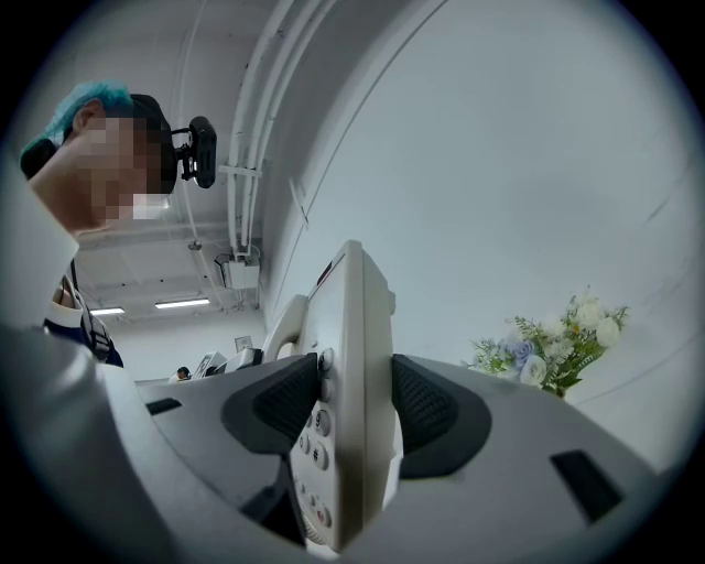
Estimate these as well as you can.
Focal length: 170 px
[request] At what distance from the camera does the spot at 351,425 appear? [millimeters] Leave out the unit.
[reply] 65
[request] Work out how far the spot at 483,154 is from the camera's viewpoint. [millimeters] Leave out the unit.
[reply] 314
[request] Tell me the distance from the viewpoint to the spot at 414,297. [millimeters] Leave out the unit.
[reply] 556
